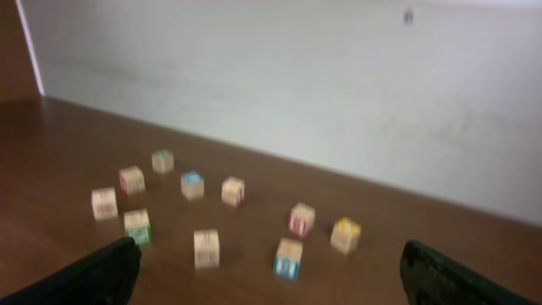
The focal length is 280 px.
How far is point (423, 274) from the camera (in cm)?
8.2
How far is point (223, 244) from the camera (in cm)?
39.0
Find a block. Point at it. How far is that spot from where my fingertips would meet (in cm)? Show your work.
Where the fingertips would meet: at (267, 252), depth ~ 9.5 cm
Block: at (206, 237), depth ~ 35.5 cm
Forward = object depth - fingertip depth = 35.5 - 9.5 = 26.0 cm
Right of the fingertips ~ -8.0 cm
Down from the fingertips ~ 7.6 cm
Total distance = sqrt(forward**2 + right**2 + down**2) = sqrt(26.0**2 + (-8.0)**2 + 7.6**2) = 28.2 cm
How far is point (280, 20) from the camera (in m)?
0.573
